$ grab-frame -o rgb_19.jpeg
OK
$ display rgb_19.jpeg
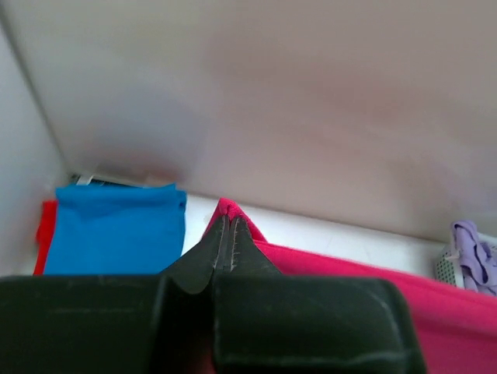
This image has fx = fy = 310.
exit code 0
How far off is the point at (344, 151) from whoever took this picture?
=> 549 mm.
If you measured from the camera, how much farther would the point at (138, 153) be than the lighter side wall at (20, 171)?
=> 106 mm.
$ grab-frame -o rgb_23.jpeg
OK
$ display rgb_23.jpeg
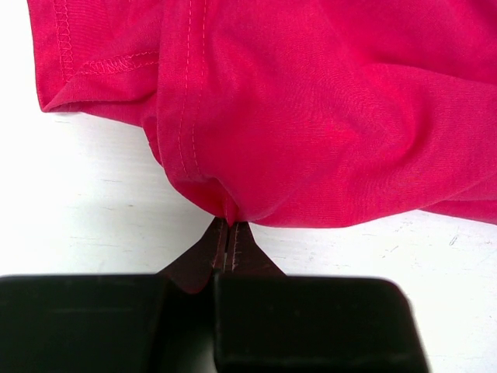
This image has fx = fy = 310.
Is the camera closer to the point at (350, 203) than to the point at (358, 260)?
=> Yes.
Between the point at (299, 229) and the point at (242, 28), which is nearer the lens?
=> The point at (242, 28).
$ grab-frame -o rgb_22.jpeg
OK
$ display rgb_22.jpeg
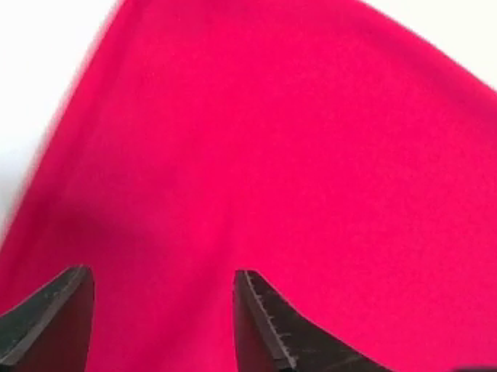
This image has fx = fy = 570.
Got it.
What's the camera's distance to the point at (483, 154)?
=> 275 mm.
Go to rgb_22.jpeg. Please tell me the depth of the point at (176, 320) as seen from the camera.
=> 260 mm.
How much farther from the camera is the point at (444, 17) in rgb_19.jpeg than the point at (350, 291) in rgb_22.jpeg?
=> 73 mm.
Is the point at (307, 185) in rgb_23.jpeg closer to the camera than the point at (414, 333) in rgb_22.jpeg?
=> Yes.
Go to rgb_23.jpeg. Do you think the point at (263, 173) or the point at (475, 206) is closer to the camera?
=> The point at (263, 173).
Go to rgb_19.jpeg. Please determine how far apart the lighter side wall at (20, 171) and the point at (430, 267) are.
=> 889 mm.
